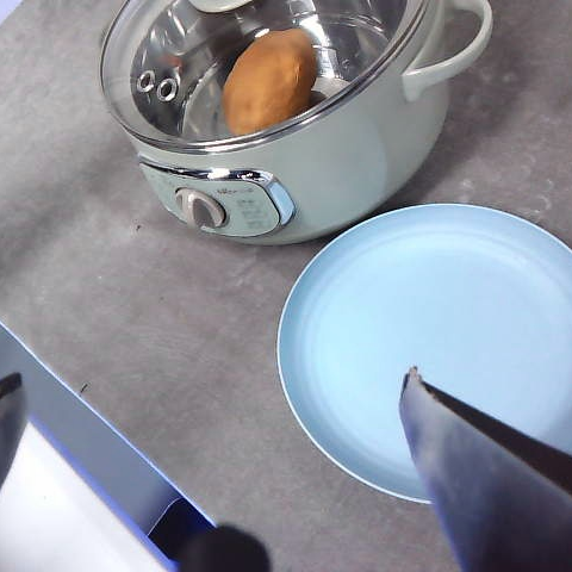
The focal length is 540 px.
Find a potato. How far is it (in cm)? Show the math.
Pixel: (268, 78)
Endpoints: (221, 93), (315, 67)
Span in the image = √((315 - 221)² + (93 - 67)²) = 98 px
True span ≈ 7.3 cm
Depth = focal length · true span / span in the image = 540 · 7.3 / 98 = 40.2 cm
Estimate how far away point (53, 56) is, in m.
0.716
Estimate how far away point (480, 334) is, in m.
0.354
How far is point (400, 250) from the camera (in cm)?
39.7
